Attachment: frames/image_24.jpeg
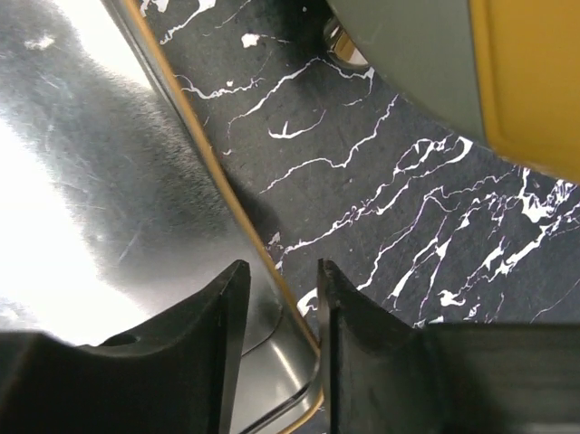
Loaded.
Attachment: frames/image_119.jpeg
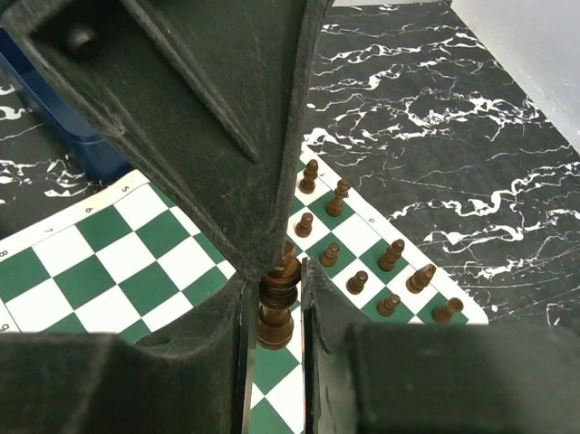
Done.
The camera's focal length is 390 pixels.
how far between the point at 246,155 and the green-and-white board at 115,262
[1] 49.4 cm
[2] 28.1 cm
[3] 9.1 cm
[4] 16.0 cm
[2] 28.1 cm
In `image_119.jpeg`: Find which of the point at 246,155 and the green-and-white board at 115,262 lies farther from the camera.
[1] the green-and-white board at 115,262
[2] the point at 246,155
[1] the green-and-white board at 115,262
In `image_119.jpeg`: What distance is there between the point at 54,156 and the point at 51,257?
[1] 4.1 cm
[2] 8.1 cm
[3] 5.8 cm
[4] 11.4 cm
[4] 11.4 cm
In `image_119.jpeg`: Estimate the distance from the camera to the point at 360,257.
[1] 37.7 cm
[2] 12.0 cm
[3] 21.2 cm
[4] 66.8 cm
[1] 37.7 cm
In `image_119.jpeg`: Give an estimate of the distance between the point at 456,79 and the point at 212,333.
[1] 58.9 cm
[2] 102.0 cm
[1] 58.9 cm
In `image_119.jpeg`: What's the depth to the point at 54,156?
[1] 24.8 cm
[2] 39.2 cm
[2] 39.2 cm
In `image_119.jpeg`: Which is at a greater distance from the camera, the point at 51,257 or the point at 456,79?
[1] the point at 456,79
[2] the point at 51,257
[1] the point at 456,79
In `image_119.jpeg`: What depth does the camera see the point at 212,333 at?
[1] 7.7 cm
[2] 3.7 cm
[1] 7.7 cm
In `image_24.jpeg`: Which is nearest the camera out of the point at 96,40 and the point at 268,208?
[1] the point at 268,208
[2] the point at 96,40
[2] the point at 96,40
